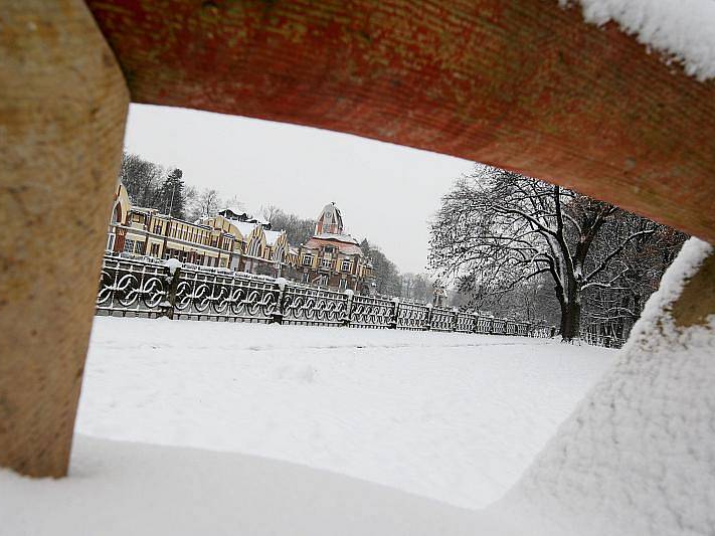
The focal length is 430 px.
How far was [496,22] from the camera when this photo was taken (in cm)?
107

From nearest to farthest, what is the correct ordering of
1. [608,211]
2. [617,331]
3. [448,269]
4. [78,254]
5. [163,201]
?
[78,254] < [608,211] < [448,269] < [617,331] < [163,201]

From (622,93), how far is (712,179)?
21.0 inches

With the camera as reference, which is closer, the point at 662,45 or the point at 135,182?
the point at 662,45

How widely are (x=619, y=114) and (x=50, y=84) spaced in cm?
145

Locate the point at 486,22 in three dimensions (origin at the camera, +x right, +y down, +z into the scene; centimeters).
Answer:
(31, -60, 106)

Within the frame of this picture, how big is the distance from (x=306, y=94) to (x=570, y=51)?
2.33 feet

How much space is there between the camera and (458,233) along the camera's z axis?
22339 mm

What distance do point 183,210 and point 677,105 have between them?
235ft

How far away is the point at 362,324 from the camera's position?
18231 mm

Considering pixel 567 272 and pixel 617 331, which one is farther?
pixel 617 331

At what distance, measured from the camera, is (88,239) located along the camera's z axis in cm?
105

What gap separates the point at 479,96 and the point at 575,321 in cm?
2412

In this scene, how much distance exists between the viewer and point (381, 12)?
979 mm

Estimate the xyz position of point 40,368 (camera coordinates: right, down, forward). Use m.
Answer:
(-0.73, 0.23, 0.98)

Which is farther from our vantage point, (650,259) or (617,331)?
(617,331)

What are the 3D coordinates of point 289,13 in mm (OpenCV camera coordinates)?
(-151, -558, 942)

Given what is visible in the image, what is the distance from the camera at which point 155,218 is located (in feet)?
133

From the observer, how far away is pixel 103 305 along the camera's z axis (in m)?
9.75

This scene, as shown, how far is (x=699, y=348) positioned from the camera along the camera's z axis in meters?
2.06

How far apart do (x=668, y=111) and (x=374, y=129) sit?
0.89 metres

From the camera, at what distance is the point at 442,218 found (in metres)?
23.2

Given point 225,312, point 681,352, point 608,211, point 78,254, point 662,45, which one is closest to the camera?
point 78,254
